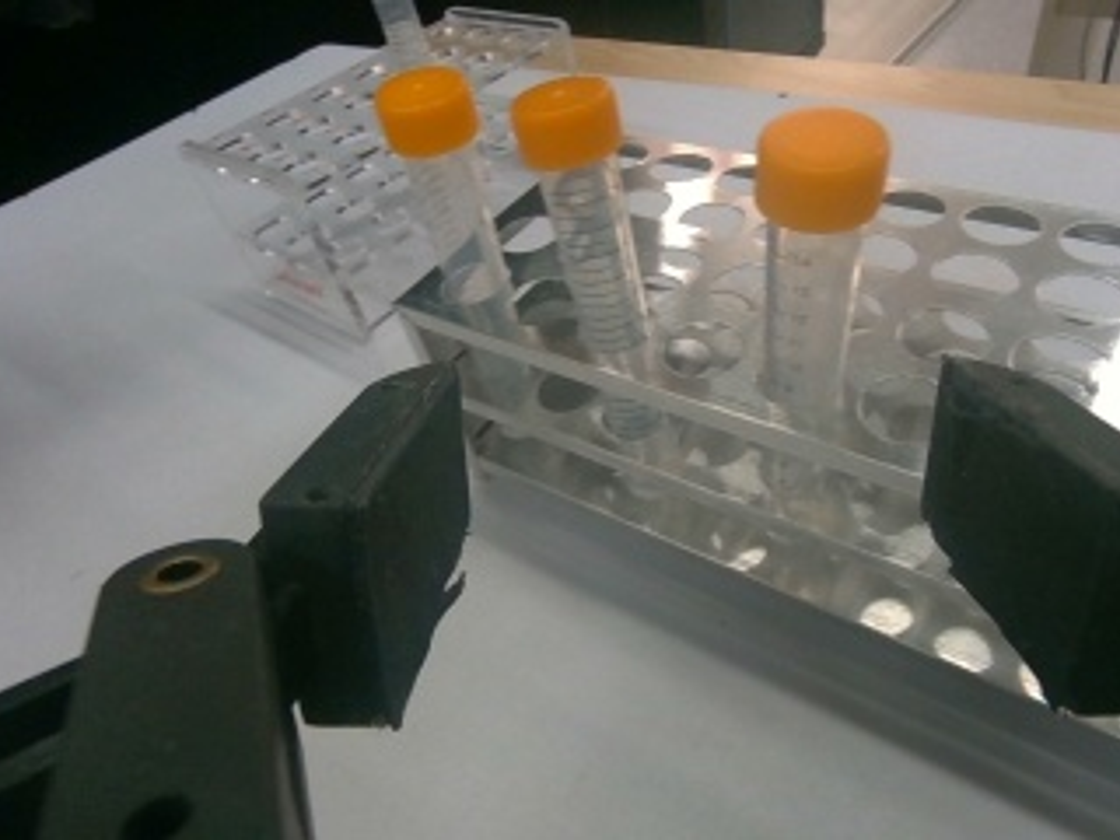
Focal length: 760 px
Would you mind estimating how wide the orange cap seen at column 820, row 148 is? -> 2.0cm
